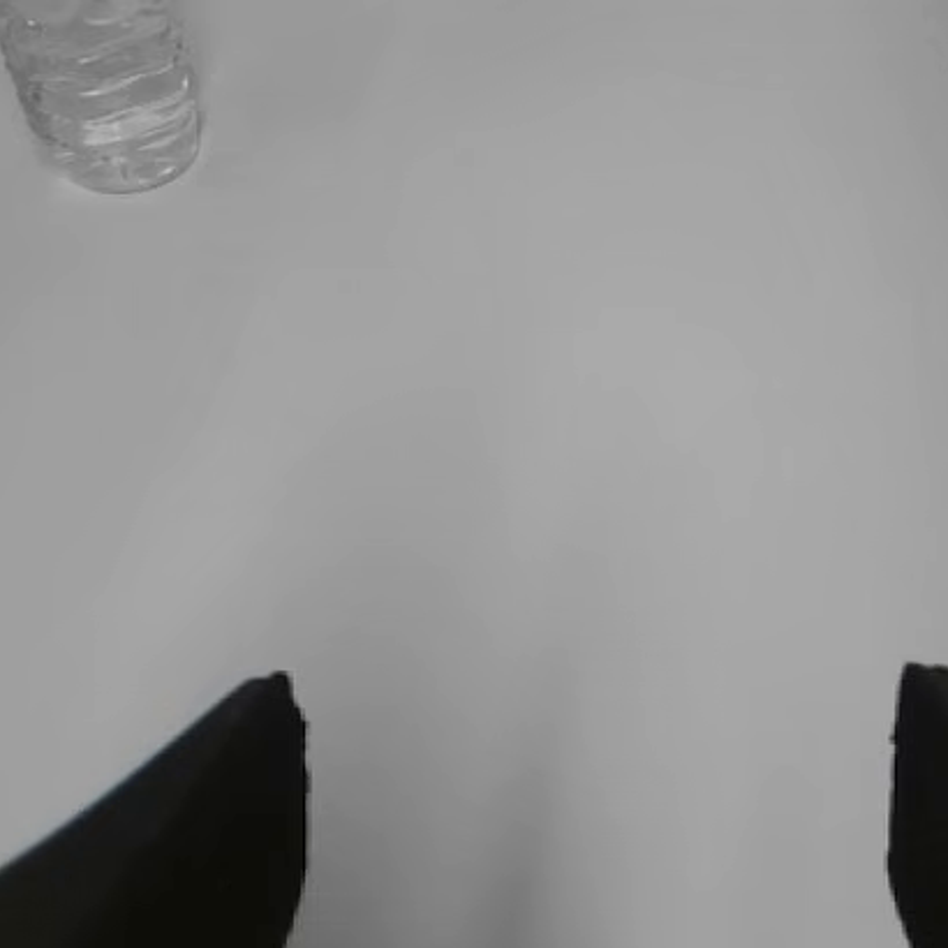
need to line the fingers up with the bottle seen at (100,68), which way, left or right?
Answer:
Left.
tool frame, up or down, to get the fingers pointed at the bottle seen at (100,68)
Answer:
Up.
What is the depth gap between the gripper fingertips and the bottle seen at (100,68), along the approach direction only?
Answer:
0.366 m.
